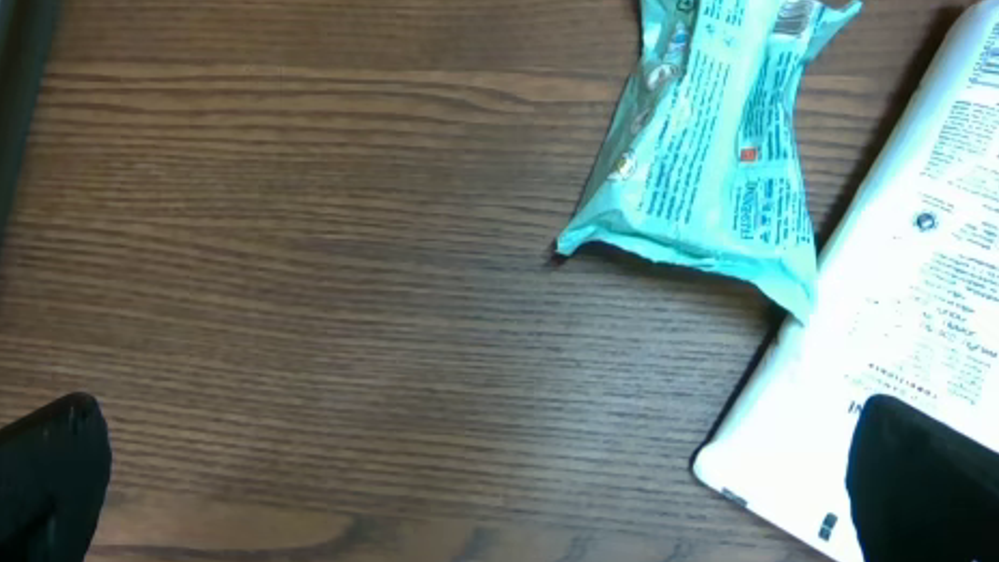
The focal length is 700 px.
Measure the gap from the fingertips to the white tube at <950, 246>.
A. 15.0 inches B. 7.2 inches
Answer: B. 7.2 inches
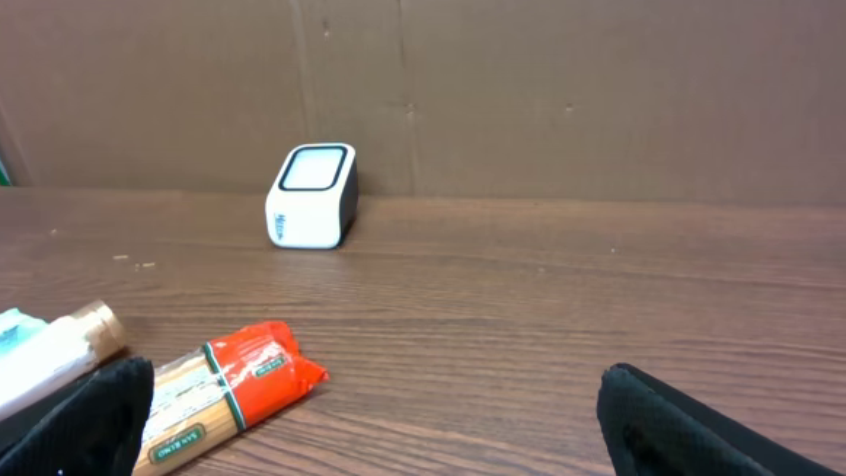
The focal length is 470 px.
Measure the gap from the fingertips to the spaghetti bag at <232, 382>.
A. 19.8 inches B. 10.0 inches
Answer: B. 10.0 inches
